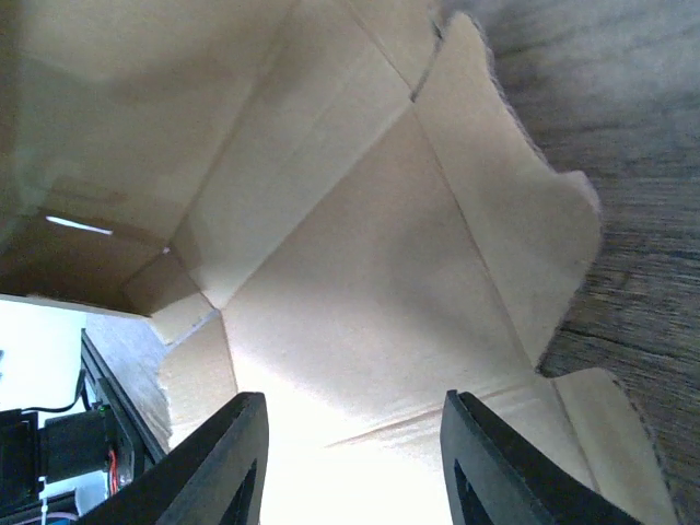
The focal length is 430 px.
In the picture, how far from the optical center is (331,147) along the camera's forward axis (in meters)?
0.173

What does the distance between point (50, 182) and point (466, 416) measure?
0.208m

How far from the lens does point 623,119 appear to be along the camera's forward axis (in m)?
0.092

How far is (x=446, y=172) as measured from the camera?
0.129 m

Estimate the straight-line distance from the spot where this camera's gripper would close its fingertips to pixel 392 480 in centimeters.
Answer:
6.7

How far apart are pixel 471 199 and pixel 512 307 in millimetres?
32

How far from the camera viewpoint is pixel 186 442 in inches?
2.67

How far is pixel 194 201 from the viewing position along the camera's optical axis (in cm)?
25.4

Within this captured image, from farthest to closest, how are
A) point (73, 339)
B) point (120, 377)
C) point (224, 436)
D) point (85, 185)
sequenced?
point (73, 339) → point (120, 377) → point (85, 185) → point (224, 436)

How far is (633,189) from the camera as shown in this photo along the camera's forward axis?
0.090 meters

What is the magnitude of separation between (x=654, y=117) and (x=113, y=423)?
51.3 cm

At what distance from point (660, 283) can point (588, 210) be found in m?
0.021

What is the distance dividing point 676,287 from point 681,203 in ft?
0.054

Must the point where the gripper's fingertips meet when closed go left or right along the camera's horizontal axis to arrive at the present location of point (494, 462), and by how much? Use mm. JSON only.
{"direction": "right", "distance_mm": 21}

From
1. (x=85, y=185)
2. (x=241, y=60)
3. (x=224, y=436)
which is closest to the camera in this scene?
(x=224, y=436)

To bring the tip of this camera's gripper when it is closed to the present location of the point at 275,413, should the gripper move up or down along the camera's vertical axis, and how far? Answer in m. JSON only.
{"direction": "down", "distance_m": 0.040}

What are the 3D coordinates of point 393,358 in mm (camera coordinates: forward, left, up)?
(146, -15, -33)

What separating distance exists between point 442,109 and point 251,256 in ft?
0.438

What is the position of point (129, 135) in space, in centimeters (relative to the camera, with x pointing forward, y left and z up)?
(19.2, 9.9, 5.8)

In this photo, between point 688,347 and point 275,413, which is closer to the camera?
point 688,347

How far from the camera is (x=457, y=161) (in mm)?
126

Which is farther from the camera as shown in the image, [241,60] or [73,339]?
[73,339]

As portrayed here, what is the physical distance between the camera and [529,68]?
108 millimetres

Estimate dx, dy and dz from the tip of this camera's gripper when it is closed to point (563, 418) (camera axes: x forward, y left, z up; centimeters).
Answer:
(0.7, -5.1, -0.3)

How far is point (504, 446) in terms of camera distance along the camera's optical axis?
0.066 metres

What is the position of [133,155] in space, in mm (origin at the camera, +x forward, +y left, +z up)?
(204, 103, 51)
